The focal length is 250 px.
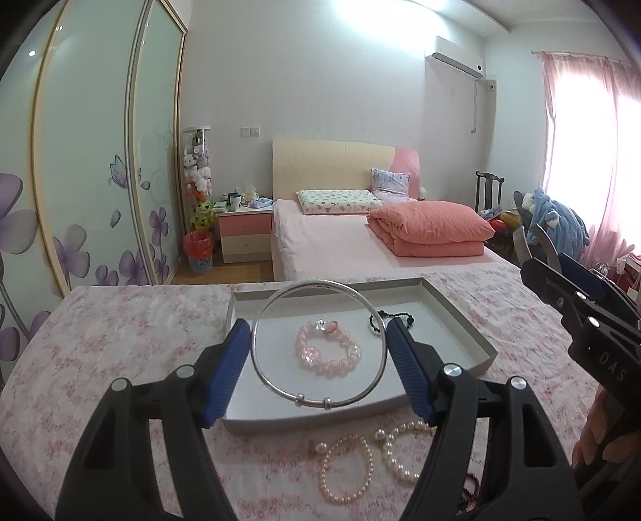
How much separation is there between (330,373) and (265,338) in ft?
0.334

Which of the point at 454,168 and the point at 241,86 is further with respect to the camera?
the point at 454,168

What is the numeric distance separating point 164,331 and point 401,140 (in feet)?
8.457

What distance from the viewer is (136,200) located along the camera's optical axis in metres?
1.159

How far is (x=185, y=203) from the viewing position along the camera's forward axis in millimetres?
1949

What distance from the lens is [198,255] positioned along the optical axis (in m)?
1.807

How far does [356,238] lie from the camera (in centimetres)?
147.3

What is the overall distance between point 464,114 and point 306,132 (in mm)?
1954

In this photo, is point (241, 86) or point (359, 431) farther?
point (241, 86)

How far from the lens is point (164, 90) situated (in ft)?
4.231

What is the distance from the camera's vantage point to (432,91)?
2015 mm

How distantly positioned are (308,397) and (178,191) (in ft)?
7.336

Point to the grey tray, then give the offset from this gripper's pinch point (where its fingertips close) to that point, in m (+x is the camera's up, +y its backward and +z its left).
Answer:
(472, 332), offset (-0.068, -0.163, -0.219)

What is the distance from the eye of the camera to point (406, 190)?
2250mm

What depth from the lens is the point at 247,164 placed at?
6.682ft

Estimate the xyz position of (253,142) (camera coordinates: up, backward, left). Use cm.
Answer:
(105.6, -196.2, 58.7)

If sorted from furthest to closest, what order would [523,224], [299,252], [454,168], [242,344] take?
[454,168], [523,224], [299,252], [242,344]

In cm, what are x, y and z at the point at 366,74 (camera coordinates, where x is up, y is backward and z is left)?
(181.1, -184.8, -45.2)
